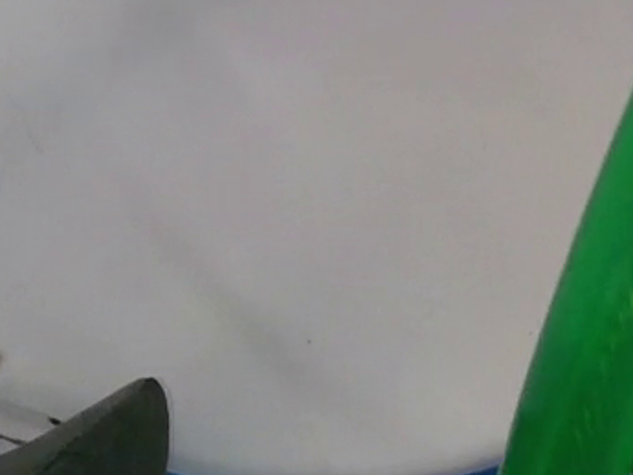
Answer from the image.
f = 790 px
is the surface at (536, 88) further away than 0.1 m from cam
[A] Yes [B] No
A
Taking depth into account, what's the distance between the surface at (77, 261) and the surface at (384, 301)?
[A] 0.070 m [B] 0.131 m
B
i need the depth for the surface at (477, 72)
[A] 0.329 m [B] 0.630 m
A
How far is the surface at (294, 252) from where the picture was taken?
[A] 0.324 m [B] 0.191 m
A
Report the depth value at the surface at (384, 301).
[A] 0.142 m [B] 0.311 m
B
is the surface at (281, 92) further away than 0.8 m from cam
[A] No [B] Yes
A
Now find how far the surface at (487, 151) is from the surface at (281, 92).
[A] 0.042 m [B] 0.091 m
B
